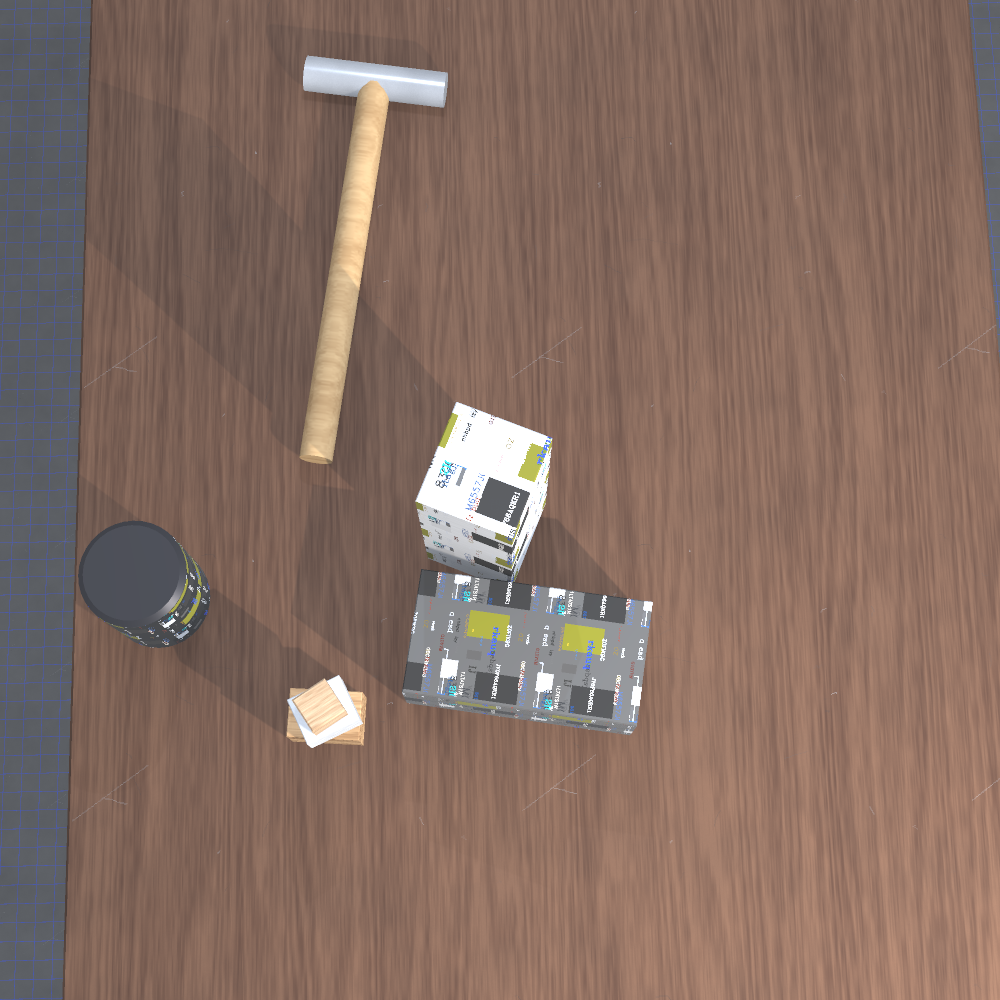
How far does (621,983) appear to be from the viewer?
1.27 meters

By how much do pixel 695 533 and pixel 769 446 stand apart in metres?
0.09

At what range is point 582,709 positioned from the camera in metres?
1.24

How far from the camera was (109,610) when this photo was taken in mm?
1219

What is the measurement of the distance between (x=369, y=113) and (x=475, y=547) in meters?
0.38

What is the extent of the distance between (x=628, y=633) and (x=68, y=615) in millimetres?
1123

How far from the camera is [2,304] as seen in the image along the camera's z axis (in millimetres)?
2278

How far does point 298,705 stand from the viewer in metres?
1.21

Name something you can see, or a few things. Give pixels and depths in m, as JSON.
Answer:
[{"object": "box", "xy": [527, 652], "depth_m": 1.251}, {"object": "can", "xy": [144, 584], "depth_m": 1.223}]

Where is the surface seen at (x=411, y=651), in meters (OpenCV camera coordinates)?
(-0.062, 0.105, 1.252)

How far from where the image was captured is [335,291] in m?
1.36

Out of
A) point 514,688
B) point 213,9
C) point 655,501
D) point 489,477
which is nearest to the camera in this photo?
point 489,477

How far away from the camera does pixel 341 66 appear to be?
1395 mm

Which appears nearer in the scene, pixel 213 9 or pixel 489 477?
pixel 489 477

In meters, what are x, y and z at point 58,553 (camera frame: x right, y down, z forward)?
(-0.542, 0.066, 2.209)

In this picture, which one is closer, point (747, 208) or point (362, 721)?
point (362, 721)

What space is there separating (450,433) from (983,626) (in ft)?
1.46

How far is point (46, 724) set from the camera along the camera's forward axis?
2164 millimetres
